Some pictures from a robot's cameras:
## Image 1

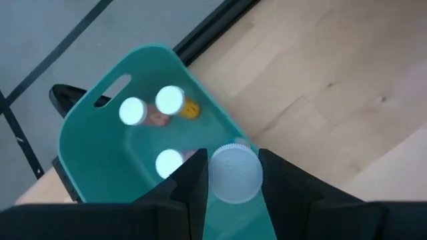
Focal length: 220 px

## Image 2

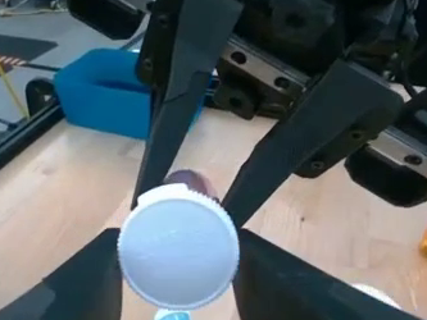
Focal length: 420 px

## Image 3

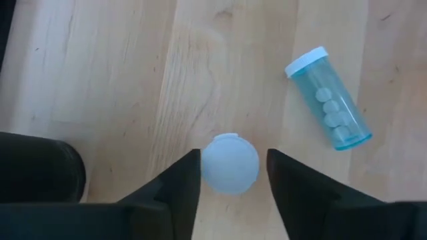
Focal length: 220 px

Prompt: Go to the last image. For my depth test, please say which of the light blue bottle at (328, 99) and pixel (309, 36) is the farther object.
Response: Of the light blue bottle at (328, 99) and pixel (309, 36), the more distant from the viewpoint is pixel (309, 36).

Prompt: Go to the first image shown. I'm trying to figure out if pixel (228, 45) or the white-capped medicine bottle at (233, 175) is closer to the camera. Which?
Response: Depth-wise, of pixel (228, 45) and the white-capped medicine bottle at (233, 175), the nearer is the white-capped medicine bottle at (233, 175).

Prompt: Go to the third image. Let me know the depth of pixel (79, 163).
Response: The z-distance from the camera to pixel (79, 163) is 0.17 m.

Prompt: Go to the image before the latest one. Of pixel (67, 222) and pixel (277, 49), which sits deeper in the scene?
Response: Of pixel (67, 222) and pixel (277, 49), the one sitting further away is pixel (67, 222).

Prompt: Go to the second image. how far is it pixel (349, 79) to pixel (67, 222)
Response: Pixel (349, 79) and pixel (67, 222) sit about 0.32 m from each other.

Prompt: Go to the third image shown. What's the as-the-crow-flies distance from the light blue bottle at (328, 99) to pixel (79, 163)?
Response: A string stretched from the light blue bottle at (328, 99) to pixel (79, 163) would measure 0.19 m.

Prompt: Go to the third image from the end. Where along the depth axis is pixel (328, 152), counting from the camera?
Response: The image puts pixel (328, 152) at a depth of 0.22 m.

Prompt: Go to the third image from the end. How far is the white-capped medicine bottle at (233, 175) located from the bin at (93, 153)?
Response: The distance from the white-capped medicine bottle at (233, 175) to the bin at (93, 153) is 0.19 m.

